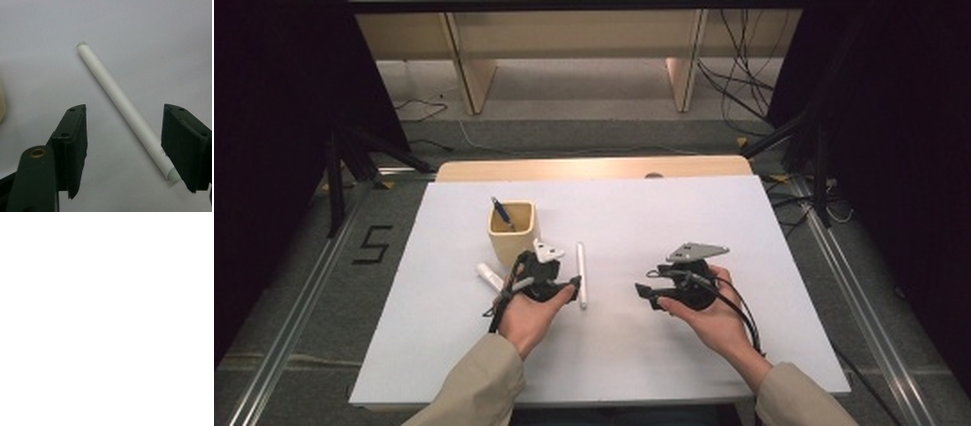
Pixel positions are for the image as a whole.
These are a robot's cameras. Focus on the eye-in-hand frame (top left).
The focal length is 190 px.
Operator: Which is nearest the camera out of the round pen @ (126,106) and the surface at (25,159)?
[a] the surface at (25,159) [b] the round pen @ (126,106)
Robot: a
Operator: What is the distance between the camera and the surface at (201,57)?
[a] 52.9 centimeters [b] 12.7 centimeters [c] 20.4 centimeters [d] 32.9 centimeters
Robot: c
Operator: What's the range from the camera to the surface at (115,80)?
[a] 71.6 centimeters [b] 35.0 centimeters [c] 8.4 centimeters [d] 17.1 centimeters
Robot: d
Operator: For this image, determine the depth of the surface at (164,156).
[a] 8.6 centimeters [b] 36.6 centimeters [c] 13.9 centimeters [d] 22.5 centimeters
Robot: c
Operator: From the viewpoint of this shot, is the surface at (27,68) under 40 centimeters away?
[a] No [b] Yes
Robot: b
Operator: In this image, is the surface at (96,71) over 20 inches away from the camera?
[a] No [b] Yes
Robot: a
